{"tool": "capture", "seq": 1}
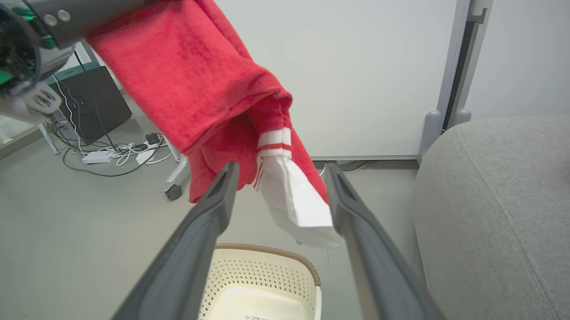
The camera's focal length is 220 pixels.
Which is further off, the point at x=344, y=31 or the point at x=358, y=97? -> point at x=358, y=97
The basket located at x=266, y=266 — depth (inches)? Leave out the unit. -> 18.8
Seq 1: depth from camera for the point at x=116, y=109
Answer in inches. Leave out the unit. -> 69.3
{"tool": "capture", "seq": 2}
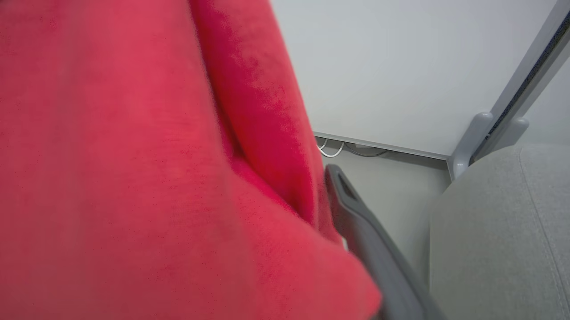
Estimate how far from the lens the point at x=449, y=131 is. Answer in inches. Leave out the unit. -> 23.3
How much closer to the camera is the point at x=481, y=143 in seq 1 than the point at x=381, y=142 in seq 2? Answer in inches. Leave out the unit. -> 14.4
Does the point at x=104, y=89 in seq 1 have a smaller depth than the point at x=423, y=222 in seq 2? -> Nope
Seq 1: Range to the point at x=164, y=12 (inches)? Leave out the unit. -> 4.4
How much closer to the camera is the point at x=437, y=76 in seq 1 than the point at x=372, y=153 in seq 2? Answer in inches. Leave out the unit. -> 7.5
